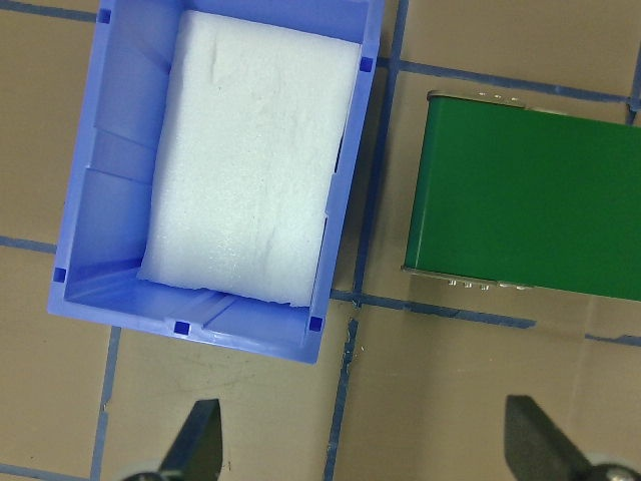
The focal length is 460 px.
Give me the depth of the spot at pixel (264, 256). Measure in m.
0.442
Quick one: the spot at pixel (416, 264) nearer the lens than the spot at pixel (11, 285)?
yes
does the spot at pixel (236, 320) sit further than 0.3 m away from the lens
yes
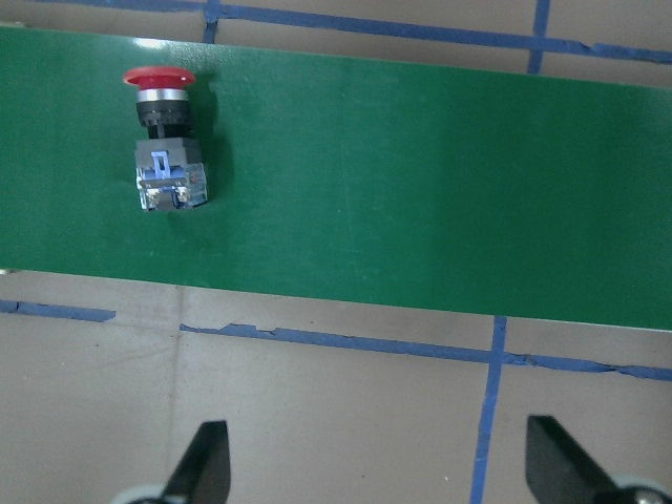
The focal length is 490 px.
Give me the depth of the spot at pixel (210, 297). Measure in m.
0.380
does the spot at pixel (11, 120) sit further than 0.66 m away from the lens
no
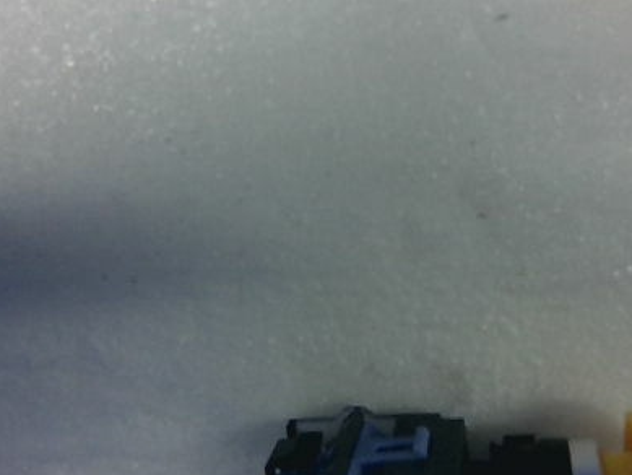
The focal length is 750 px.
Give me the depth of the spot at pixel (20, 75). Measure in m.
0.165
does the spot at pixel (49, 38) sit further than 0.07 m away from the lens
yes
